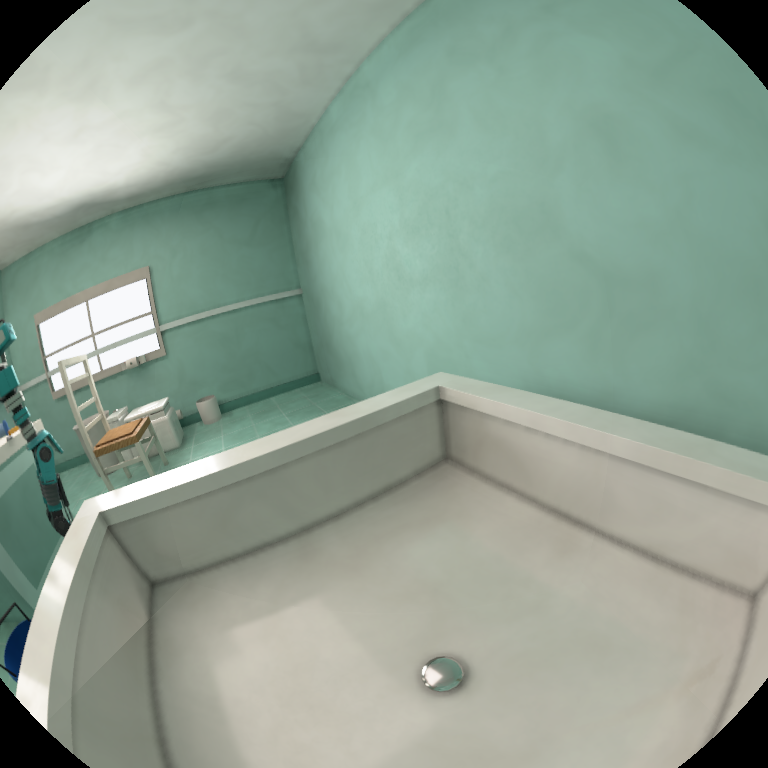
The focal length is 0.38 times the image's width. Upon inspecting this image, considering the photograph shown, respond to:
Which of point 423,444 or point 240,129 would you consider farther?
point 240,129

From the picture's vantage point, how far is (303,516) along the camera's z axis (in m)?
1.012

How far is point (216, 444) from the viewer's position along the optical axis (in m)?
2.506

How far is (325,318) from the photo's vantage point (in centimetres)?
322.5

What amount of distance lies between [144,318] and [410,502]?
11.848 feet

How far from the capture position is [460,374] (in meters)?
1.664

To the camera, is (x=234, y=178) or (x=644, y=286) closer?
(x=644, y=286)

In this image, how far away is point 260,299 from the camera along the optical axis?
11.159ft

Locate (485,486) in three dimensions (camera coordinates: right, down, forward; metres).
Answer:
(0.420, 0.424, 1.105)

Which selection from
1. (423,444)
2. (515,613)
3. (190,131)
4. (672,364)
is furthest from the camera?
(190,131)

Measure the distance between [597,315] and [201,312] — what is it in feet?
12.542

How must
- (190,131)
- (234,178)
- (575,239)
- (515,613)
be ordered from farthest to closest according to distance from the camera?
(234,178) > (190,131) > (575,239) > (515,613)

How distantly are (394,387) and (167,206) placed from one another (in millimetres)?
3621

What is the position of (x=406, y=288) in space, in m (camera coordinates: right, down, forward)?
(0.148, -0.626, 1.838)

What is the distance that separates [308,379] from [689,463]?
398.5 cm

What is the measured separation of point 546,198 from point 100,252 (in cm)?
443.3

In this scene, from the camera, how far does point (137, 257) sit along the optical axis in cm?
243.2

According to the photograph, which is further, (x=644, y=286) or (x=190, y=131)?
(x=190, y=131)

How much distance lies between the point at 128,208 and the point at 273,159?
1.999 meters

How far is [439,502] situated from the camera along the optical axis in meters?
1.074

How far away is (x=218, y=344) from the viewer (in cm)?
325.3

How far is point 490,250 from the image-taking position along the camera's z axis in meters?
1.206

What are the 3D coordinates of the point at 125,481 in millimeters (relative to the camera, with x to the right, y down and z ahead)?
(-2482, 936, 1906)
